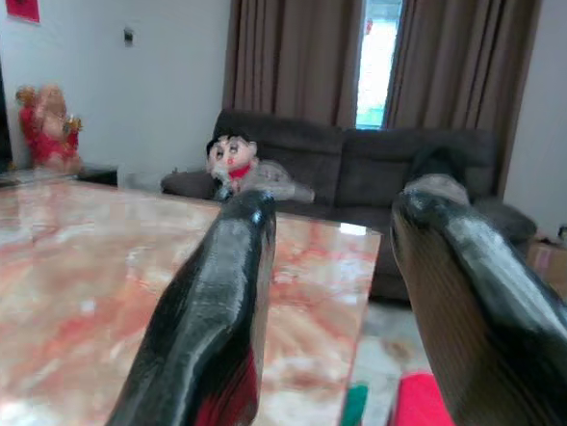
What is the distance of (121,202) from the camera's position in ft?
2.862

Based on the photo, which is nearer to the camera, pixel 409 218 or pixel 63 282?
pixel 409 218

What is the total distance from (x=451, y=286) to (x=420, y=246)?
0.013 m

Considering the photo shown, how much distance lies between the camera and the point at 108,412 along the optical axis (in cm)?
29.4

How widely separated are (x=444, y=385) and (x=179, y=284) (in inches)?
2.14

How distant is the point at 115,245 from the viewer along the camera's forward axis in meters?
0.606

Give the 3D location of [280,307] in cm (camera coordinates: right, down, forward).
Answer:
(-0.4, 11.4, 47.1)

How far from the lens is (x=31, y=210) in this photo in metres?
0.780

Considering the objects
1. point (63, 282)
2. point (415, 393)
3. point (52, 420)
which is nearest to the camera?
point (52, 420)

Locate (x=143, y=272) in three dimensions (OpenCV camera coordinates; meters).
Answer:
(-0.188, 0.079, 0.525)

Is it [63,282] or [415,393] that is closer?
[63,282]

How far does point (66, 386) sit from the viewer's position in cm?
31.6

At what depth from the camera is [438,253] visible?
71 mm

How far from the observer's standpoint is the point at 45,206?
0.808 metres

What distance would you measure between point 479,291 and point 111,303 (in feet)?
1.489

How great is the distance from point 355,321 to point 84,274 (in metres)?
0.350

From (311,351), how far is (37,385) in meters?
0.241

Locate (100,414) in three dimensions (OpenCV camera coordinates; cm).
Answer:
(-13.7, 15.1, 29.1)

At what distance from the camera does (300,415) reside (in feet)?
1.020

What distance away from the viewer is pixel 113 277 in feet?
1.659

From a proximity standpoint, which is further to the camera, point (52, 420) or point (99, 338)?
point (99, 338)

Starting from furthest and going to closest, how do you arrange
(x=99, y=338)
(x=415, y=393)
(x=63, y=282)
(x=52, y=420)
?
(x=415, y=393) > (x=63, y=282) > (x=99, y=338) > (x=52, y=420)

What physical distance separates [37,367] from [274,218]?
13.63 inches
